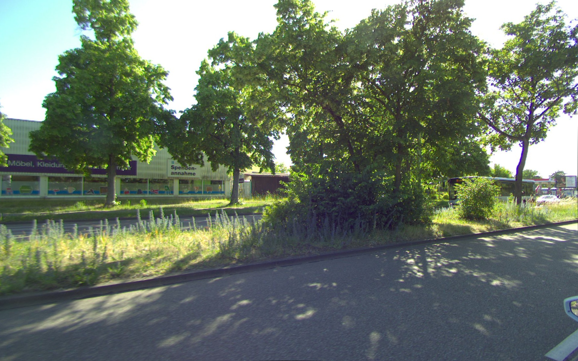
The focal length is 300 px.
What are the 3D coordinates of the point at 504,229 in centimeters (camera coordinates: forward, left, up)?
(1072, -773, -164)

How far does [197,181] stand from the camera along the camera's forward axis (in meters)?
34.6

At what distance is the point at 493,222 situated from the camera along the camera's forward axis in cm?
1108

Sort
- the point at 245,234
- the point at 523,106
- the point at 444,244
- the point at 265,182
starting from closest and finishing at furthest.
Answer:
1. the point at 245,234
2. the point at 444,244
3. the point at 523,106
4. the point at 265,182

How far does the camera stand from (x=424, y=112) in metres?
8.40

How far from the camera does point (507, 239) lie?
8.60 metres

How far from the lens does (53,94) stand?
21.1m

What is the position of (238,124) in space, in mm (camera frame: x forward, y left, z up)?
(28072, 4986, 5273)

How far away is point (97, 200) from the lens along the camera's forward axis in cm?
2614

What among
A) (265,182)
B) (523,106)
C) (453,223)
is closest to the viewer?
(453,223)

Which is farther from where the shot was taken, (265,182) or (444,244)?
(265,182)

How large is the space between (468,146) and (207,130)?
42.5m

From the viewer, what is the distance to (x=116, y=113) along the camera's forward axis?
19919mm

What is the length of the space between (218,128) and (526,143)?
20.3 metres

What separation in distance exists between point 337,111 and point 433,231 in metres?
4.46

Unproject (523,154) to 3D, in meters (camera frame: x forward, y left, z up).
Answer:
(16.15, -12.63, 1.46)

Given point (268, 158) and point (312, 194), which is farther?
point (268, 158)

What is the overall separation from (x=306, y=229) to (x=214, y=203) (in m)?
19.7

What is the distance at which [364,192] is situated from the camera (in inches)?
316

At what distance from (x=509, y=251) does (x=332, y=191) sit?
14.9ft

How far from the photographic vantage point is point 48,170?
27013mm

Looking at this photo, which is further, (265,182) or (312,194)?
(265,182)

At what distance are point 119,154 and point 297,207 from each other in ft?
64.2
